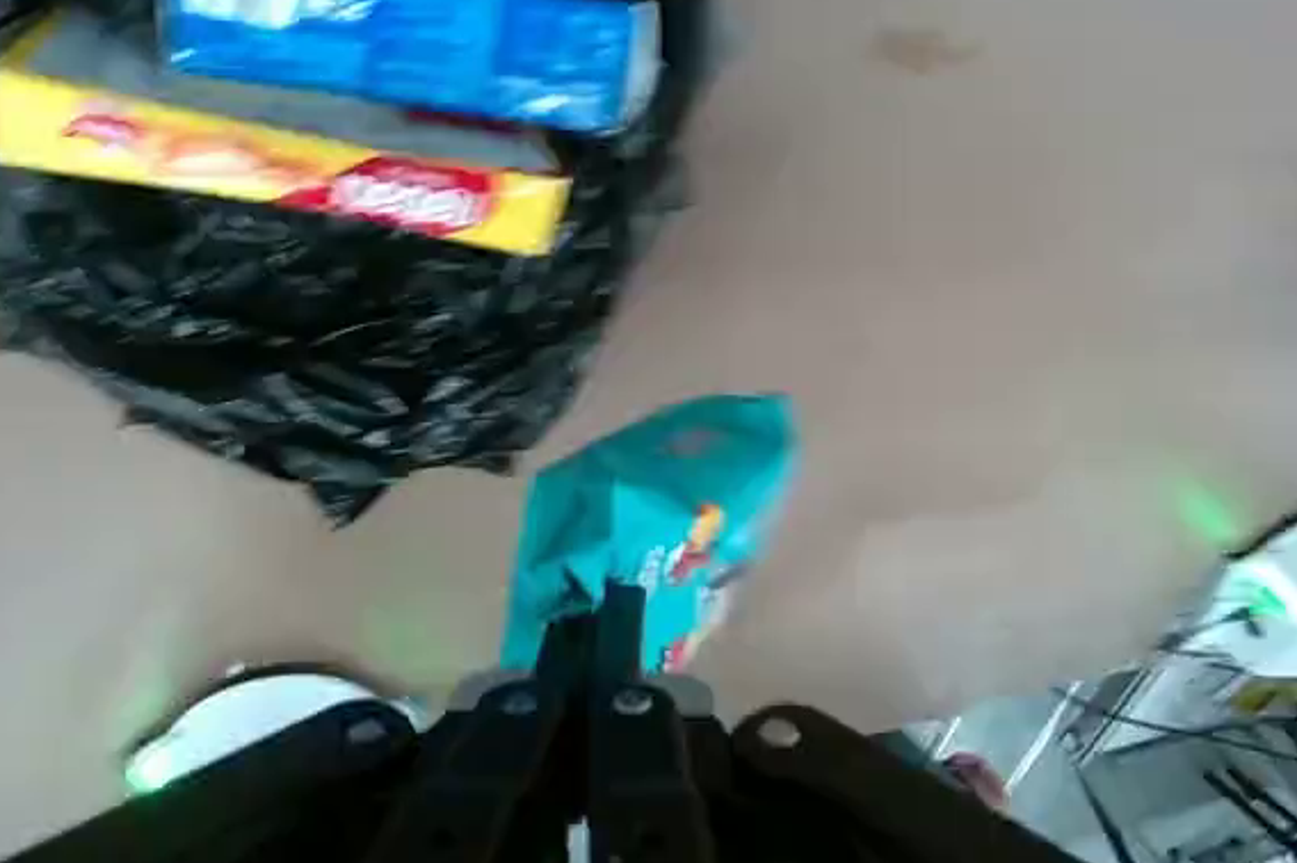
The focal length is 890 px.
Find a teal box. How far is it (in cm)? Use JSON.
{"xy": [661, 517], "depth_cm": 15.6}
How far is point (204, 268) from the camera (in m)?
0.429
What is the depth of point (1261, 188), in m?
0.609
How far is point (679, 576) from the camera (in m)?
0.160
